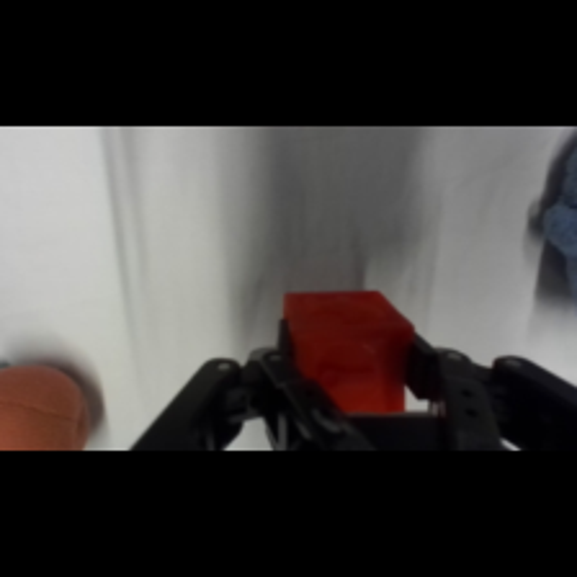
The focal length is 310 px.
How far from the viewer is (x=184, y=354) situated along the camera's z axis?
0.256 m

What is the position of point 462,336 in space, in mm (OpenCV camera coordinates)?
(141, 36, 255)

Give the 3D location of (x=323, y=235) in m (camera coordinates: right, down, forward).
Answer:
(0.025, -0.042, 0.230)

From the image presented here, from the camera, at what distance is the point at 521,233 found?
9.14 inches

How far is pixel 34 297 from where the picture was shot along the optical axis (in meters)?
0.240

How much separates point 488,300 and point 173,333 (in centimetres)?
25.2

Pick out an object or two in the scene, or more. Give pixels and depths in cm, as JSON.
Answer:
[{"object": "red cube", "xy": [346, 351], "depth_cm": 13.3}]

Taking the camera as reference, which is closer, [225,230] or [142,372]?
[225,230]

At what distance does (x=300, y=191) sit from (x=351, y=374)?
13.9 centimetres

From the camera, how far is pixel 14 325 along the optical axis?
247 millimetres

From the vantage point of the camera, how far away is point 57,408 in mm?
224

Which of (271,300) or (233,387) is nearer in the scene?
(233,387)

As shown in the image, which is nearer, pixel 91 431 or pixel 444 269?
pixel 444 269

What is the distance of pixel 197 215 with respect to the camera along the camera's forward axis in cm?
22.5

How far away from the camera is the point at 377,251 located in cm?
23.4

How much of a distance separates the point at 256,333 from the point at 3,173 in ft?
0.685

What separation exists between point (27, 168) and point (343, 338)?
0.243 meters

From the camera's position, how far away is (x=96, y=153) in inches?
8.34
